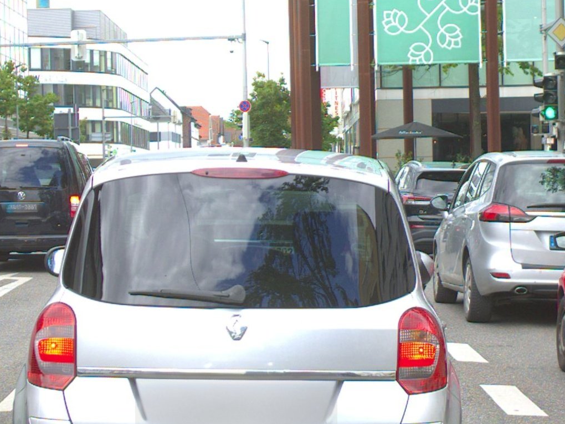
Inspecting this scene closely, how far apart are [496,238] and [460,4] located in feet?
157

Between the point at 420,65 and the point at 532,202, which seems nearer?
the point at 532,202

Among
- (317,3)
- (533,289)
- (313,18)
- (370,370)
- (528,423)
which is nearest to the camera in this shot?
(370,370)

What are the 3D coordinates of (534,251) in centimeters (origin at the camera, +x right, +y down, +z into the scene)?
(233, 36, 1748)

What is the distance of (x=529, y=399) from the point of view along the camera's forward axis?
40.6 ft

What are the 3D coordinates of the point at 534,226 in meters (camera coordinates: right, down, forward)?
(2.32, 0.13, 17.45)

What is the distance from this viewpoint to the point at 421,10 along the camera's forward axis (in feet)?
212

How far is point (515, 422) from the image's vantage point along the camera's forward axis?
437 inches

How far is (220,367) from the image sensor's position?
21.8 feet

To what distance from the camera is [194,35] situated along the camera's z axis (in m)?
65.2

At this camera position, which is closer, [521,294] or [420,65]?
[521,294]

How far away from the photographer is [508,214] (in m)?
17.7

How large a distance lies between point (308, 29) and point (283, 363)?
7216 centimetres

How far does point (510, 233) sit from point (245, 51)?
158 feet

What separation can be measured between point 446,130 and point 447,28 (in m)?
10.9

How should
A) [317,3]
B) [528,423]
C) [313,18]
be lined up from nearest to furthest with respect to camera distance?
[528,423], [317,3], [313,18]

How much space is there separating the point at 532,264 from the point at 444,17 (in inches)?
1886

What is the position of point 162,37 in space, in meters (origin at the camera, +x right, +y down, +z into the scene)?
(-4.14, -5.93, 65.14)

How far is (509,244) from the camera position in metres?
17.5

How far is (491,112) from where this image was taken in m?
70.7

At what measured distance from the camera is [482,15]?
64747 millimetres

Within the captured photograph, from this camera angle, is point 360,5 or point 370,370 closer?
point 370,370

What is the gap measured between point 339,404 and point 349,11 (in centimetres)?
5854
